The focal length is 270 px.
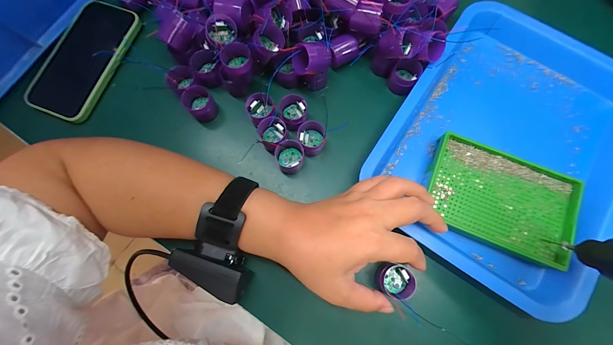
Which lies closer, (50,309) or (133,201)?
(50,309)

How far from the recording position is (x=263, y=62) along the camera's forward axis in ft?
0.962

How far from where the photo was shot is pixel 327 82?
32.1 cm

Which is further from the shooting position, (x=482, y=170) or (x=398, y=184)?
(x=482, y=170)

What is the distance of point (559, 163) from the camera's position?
11.47 inches

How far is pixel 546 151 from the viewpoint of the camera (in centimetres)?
29.7

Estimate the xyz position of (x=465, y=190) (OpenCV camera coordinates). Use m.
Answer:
(0.158, 0.017, 0.269)

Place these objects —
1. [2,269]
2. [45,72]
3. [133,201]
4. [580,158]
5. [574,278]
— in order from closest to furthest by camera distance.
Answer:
[2,269], [133,201], [574,278], [580,158], [45,72]

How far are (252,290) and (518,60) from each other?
39.5cm

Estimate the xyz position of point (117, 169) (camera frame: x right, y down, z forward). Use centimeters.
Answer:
(-15.5, -0.2, 22.1)

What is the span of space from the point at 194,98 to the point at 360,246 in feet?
0.772

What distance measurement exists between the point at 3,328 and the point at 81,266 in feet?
0.146

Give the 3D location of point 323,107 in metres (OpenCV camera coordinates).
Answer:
(0.020, -0.077, 0.320)

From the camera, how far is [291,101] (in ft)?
0.934

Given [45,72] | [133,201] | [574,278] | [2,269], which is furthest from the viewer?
[45,72]

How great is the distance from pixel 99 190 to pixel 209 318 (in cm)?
21.1

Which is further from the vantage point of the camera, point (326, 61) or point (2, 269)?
point (326, 61)

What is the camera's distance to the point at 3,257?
15.7cm

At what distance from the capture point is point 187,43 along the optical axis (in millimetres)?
285

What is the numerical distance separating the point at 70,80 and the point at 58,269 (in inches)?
12.61

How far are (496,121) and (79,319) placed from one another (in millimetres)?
424

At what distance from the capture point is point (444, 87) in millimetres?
310

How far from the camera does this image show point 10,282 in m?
0.156
